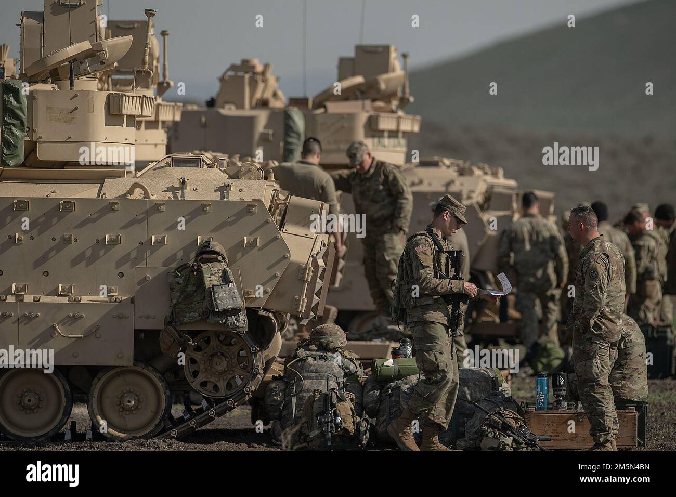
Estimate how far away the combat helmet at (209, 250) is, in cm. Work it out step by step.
Opposite edges: (194, 259), (228, 259)
Physical span ~ 32.0 cm
Span in the image = 228 - 194 = 34 px
Focal length ~ 1100 px
Depth = focal length * physical span / span in the image = 1100 * 32.0 / 34 = 1035.3 cm
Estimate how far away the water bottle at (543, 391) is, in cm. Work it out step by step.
Opposite edges: (542, 373), (542, 410)
Physical span ~ 35.4 cm
Span in the image = 410 - 373 = 37 px
Depth = focal length * physical span / span in the image = 1100 * 35.4 / 37 = 1052.4 cm
